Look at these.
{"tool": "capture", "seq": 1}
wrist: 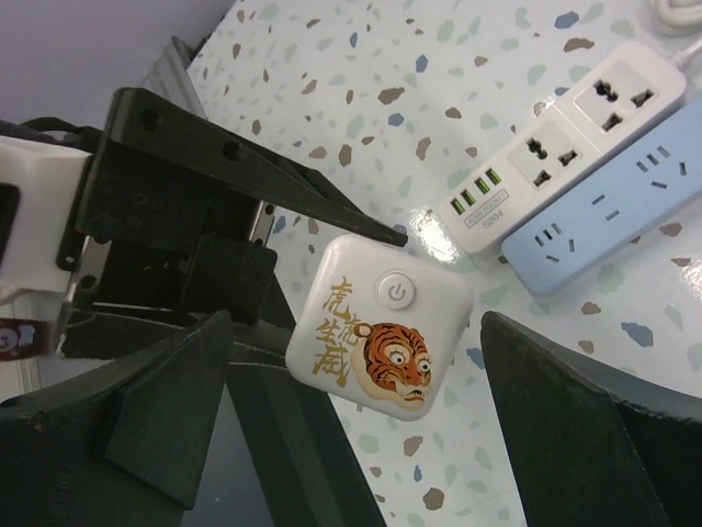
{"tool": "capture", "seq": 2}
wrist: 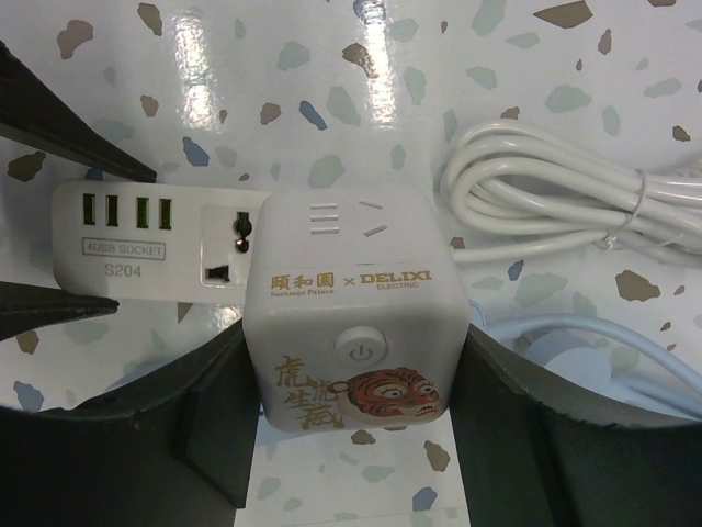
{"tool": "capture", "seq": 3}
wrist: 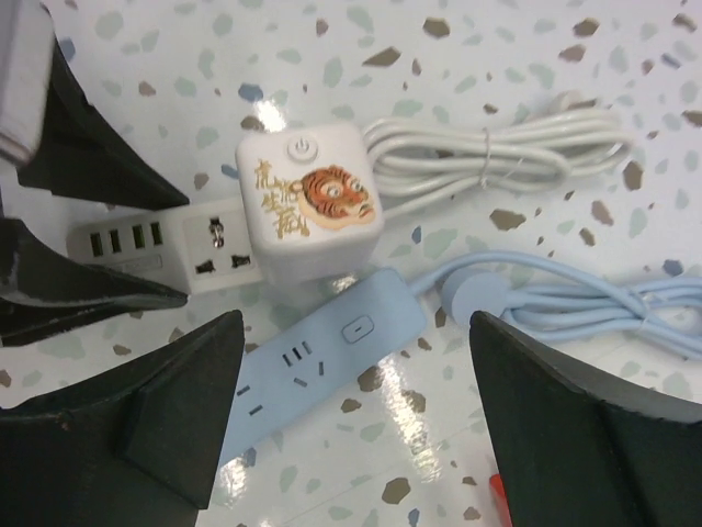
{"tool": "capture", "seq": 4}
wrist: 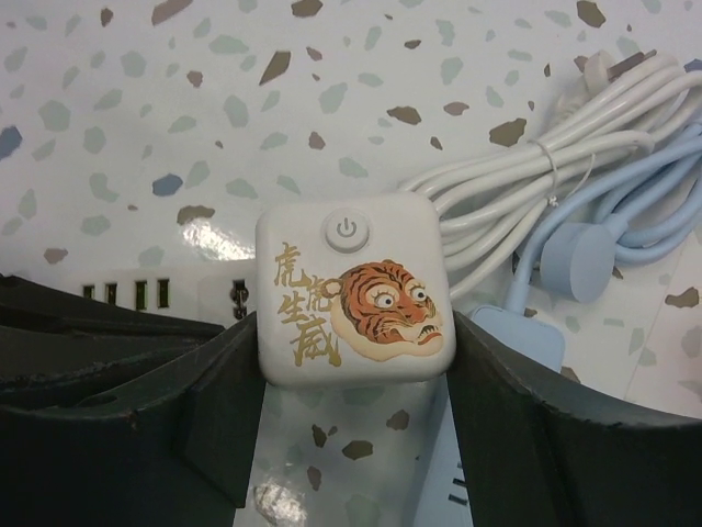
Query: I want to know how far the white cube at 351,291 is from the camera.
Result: 121 mm
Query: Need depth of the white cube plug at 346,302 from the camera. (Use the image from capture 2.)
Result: 103 mm
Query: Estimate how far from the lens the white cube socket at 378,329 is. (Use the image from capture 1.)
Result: 150 mm
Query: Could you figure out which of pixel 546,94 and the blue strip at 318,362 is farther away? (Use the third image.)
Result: pixel 546,94
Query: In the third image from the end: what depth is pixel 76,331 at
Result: 213 mm
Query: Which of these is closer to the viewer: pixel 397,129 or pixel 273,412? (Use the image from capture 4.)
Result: pixel 273,412
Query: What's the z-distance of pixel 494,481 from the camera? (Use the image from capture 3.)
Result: 275 mm
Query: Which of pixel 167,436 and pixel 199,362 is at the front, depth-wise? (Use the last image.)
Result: pixel 167,436
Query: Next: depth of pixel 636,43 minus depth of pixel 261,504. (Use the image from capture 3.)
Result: 58 mm
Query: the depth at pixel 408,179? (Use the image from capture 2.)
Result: 208 mm
